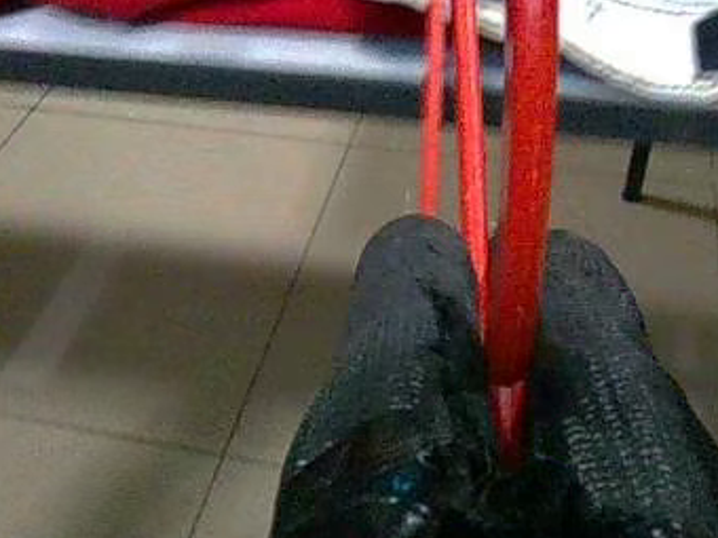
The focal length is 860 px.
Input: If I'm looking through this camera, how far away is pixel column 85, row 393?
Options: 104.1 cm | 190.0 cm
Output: 104.1 cm
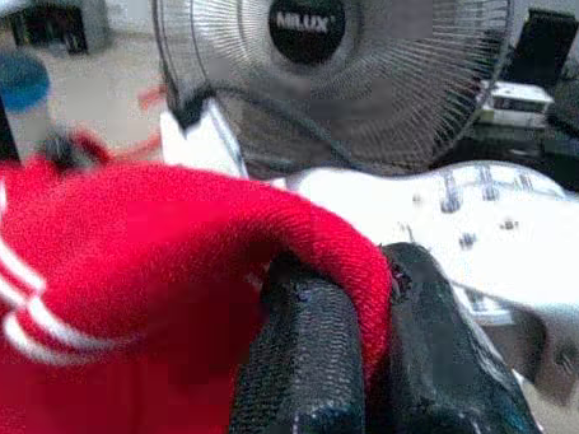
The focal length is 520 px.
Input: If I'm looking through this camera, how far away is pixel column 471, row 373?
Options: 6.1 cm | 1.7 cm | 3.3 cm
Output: 6.1 cm
